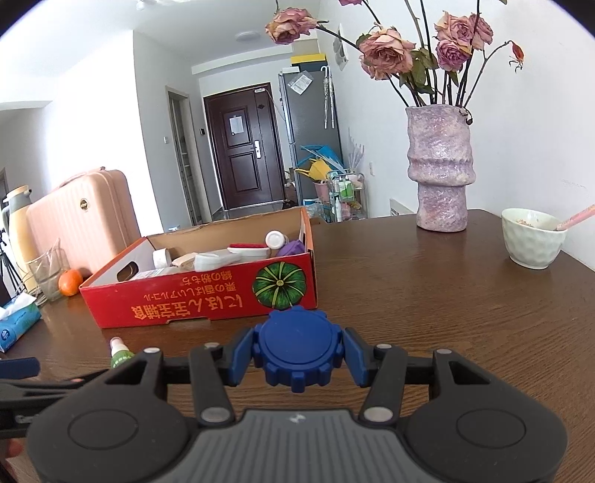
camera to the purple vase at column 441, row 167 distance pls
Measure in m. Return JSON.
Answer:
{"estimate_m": 0.421}
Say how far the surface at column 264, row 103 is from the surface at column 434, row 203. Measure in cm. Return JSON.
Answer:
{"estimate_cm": 455.2}
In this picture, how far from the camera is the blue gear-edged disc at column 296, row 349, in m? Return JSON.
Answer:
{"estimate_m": 0.131}
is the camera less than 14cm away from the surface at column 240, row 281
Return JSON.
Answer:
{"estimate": false}
